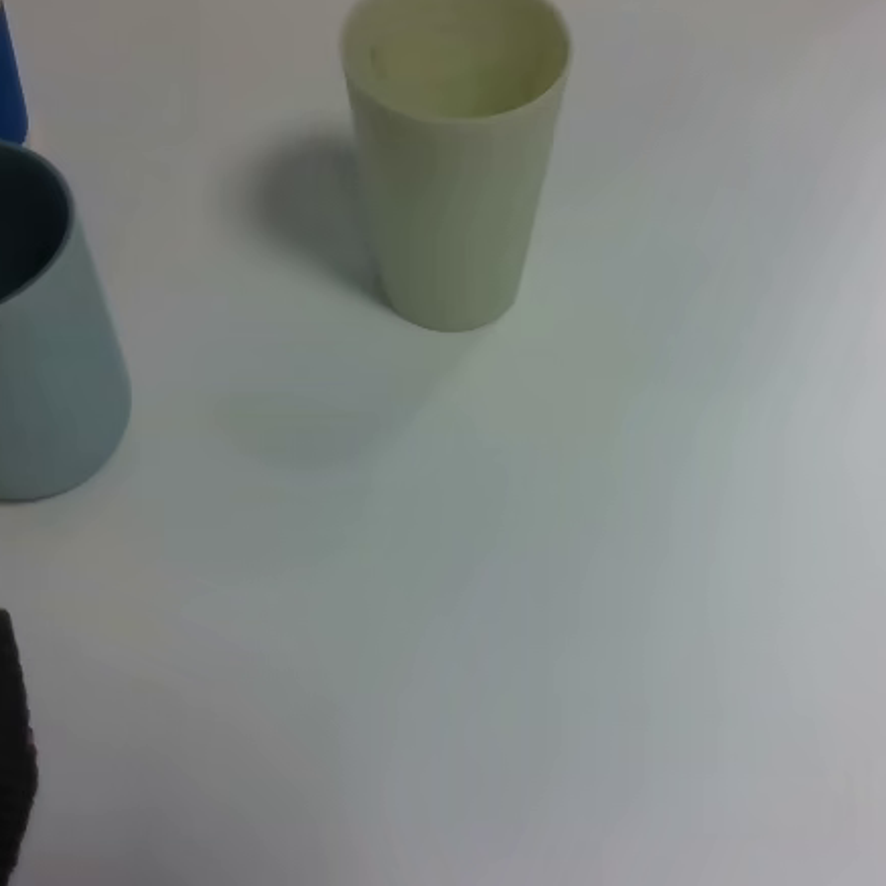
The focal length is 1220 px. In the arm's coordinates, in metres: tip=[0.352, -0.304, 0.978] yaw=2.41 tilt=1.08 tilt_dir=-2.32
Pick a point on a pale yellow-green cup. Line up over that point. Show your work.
Pale yellow-green cup: pixel (455, 51)
Where the gripper would land: below the picture
Gap right in the picture ≈ -0.008 m
Gap up in the picture ≈ 0.302 m
Picture right, in the arm's axes = (cos(yaw), sin(yaw)) = (cos(2.41), sin(2.41)) = (-0.744, 0.668)
Picture up, in the arm's axes = (-sin(yaw), cos(yaw)) = (-0.668, -0.744)
Move = gap right * picture right + gap up * picture up = -0.008 * (-0.744, 0.668) + 0.302 * (-0.668, -0.744) = (-0.196, -0.230) m
Goal = tip + move = (0.352, -0.304) + (-0.196, -0.230) = (0.156, -0.534) m
Distance to move = sqrt((-0.196)^2 + (-0.230)^2) = 0.302 m
Lined up to begin with (within 0.02 m)? 0.302 >= 0.02, so no
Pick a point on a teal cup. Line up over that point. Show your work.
Teal cup: pixel (5, 309)
Where the gripper would land: below the picture
Gap right in the picture ≈ -0.123 m
Gap up in the picture ≈ 0.170 m
Picture right, in the arm's axes = (cos(yaw), sin(yaw)) = (cos(2.41), sin(2.41)) = (-0.744, 0.668)
Picture up, in the arm's axes = (-sin(yaw), cos(yaw)) = (-0.668, -0.744)
Move = gap right * picture right + gap up * picture up = -0.123 * (-0.744, 0.668) + 0.170 * (-0.668, -0.744) = (-0.022, -0.209) m
Goal = tip + move = (0.352, -0.304) + (-0.022, -0.209) = (0.330, -0.513) m
Distance to move = sqrt((-0.022)^2 + (-0.209)^2) = 0.210 m
Lined up to begin with (within 0.02 m)? 0.210 >= 0.02, so no
